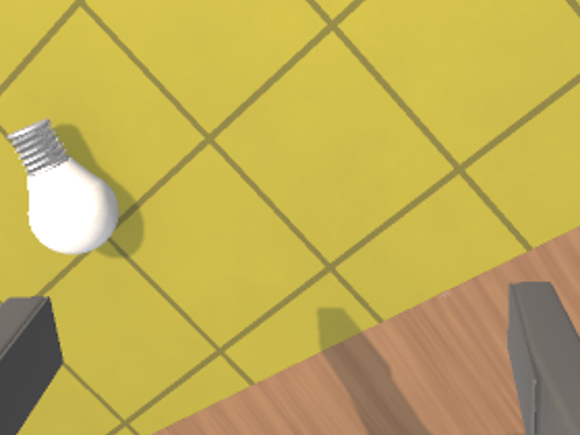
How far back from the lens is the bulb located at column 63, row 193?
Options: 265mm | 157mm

265mm

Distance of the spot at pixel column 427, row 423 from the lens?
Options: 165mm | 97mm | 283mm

283mm

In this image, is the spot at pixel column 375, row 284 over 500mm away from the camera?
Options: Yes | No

No

